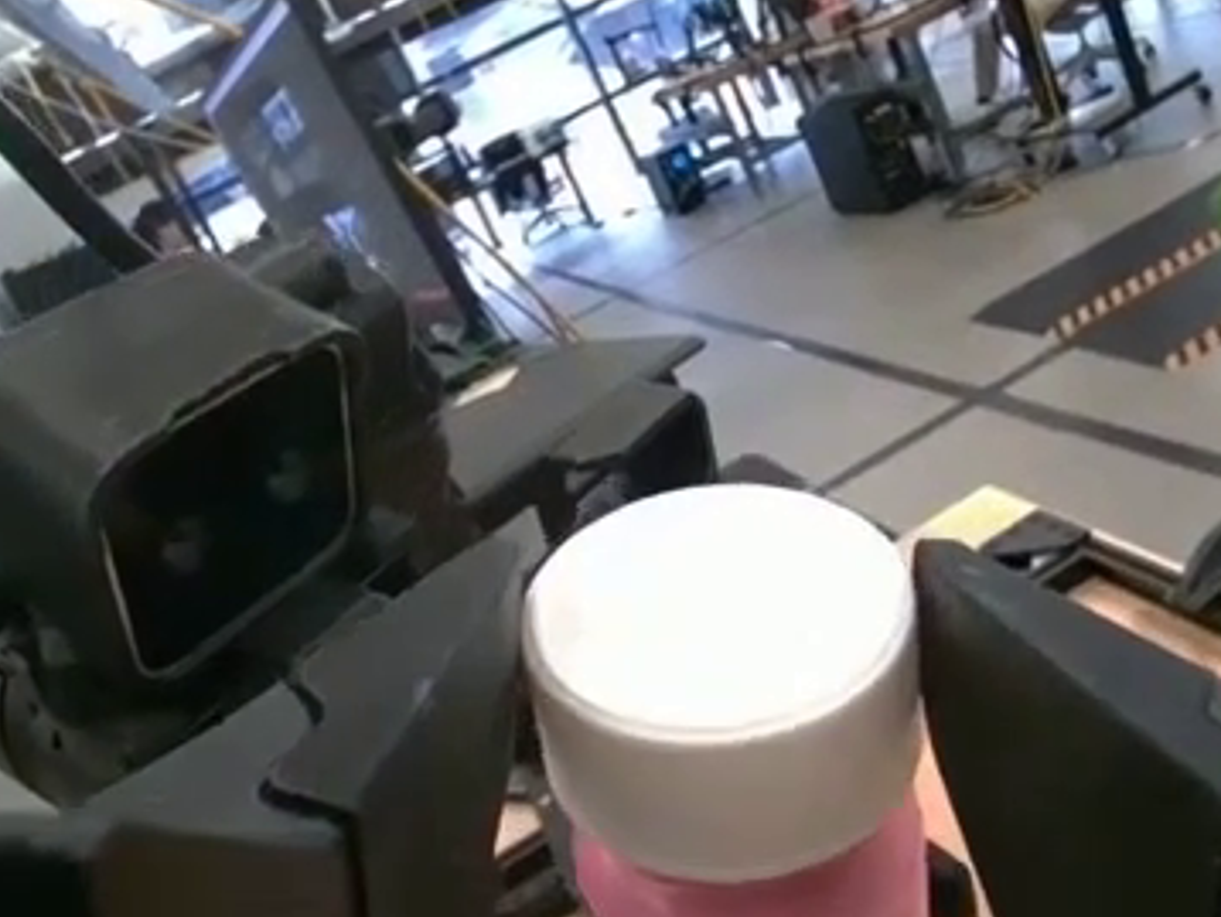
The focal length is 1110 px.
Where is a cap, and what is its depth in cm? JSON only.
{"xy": [721, 666], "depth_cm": 9.4}
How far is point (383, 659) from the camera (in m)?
0.077
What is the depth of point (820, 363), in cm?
382.1
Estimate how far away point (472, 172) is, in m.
5.589
